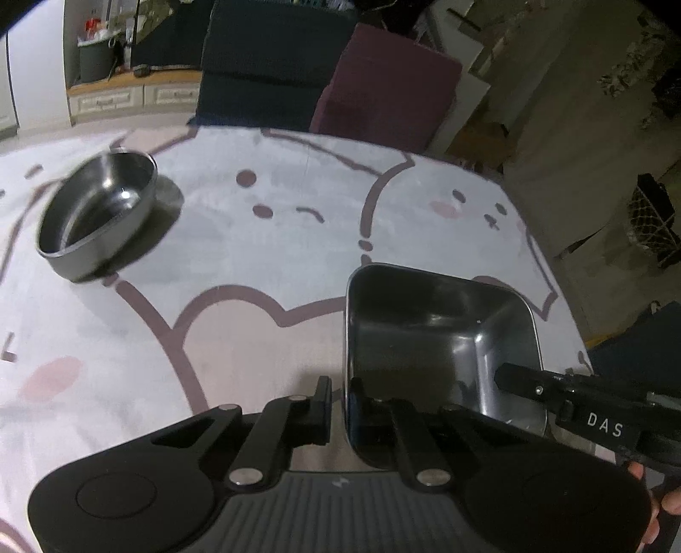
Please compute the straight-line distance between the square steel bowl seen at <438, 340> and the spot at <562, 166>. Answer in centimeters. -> 260 centimeters
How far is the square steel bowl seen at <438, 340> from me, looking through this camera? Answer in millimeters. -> 224 millimeters
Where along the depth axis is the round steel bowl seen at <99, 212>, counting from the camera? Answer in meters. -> 0.20 meters
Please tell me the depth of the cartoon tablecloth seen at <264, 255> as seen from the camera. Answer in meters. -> 0.25 meters
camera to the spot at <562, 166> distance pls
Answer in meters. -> 1.84 meters
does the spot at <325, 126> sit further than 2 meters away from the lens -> No
